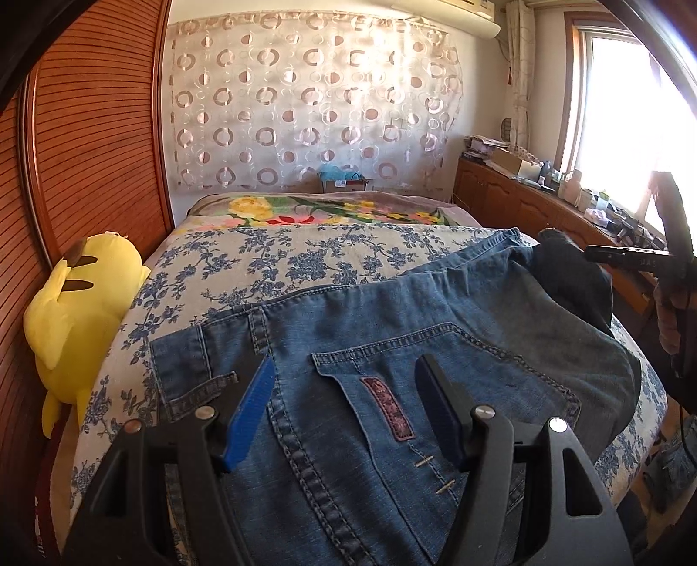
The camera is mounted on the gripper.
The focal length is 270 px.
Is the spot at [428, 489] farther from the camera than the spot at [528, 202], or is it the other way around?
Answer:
Looks like the spot at [528, 202].
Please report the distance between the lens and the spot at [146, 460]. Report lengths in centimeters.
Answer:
Looks like 4.6 cm.
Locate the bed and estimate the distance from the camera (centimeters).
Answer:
[305, 257], 32.7 cm
